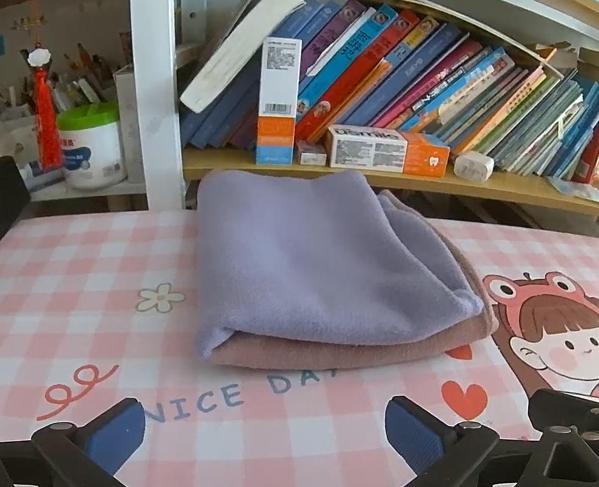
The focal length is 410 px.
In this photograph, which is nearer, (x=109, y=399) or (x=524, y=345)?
(x=109, y=399)

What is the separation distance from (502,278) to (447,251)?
0.126 meters

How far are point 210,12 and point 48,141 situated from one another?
1.109 ft

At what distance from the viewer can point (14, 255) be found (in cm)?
34.0

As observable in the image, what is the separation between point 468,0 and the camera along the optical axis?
1.793ft

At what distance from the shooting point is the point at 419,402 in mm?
233

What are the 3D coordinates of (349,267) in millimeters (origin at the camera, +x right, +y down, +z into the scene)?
(33, 16, 269)

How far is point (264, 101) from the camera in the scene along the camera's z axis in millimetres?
414

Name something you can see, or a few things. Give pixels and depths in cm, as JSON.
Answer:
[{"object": "bookshelf", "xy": [430, 181], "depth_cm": 46.6}, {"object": "folded lilac cloth", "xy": [314, 263], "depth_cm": 26.8}, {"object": "pink checked tablecloth", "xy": [88, 308], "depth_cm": 28.2}, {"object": "folded dusty-pink cloth", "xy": [353, 352], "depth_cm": 24.4}]

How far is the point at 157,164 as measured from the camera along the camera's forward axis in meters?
0.406

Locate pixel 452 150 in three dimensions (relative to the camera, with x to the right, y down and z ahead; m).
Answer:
(0.202, -0.128, 0.514)

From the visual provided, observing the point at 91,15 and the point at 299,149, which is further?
the point at 91,15

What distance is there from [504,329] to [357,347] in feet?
0.469

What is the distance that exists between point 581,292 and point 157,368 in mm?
409

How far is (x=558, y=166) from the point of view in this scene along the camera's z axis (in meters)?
0.543

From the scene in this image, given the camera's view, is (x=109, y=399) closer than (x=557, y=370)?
Yes

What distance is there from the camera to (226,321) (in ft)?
0.705

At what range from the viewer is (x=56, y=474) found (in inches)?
2.47
